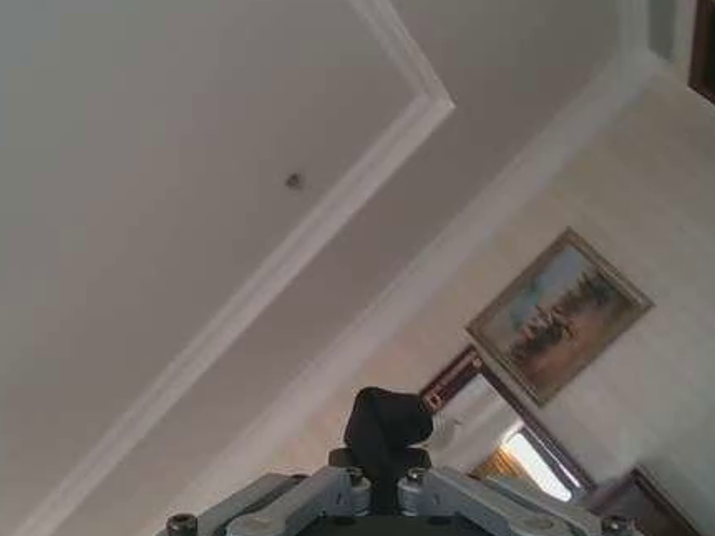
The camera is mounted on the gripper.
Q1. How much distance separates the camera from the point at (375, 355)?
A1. Approximately 12.9 ft.

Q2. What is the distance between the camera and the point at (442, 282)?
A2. Approximately 12.6 ft.

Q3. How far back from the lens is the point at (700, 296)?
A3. Approximately 10.7 ft.

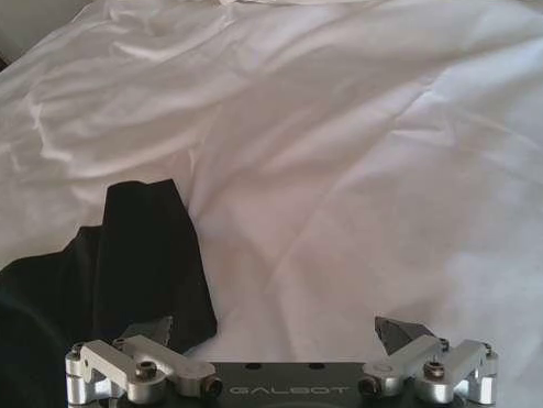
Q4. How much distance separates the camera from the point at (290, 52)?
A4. Approximately 1.5 ft.

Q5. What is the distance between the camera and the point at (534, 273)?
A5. Approximately 0.7 ft.

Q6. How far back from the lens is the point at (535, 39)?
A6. Approximately 0.9 ft.

